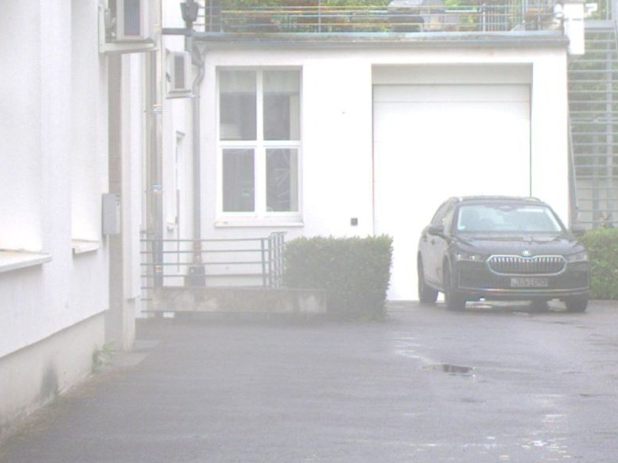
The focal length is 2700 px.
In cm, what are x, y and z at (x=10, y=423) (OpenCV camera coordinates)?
(-168, 107, 1526)

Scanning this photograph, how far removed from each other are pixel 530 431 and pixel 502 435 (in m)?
0.92

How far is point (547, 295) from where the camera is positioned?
33.8 meters

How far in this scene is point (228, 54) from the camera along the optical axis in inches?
1611

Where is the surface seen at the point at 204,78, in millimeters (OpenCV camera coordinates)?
(-1360, -1993, 35300)

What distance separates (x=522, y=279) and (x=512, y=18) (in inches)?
679

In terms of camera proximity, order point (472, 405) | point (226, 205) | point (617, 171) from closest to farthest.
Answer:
1. point (472, 405)
2. point (226, 205)
3. point (617, 171)

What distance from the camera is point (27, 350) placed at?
51.6 ft

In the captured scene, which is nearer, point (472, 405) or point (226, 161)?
point (472, 405)

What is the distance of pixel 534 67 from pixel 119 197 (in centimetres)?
2108

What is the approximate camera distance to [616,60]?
48118mm

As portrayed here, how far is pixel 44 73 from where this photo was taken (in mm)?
17379

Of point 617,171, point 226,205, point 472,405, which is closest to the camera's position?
point 472,405

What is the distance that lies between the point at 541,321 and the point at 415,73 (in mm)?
11240

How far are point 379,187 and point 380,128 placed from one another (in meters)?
0.88

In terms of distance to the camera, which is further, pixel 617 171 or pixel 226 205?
pixel 617 171

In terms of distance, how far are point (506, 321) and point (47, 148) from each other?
547 inches

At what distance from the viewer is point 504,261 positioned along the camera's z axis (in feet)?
112

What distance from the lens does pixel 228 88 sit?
4095cm

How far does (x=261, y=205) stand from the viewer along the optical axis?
136 ft

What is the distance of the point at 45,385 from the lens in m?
16.8

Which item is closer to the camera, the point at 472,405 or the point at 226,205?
the point at 472,405

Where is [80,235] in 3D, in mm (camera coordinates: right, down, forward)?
(-1548, 30, 18370)
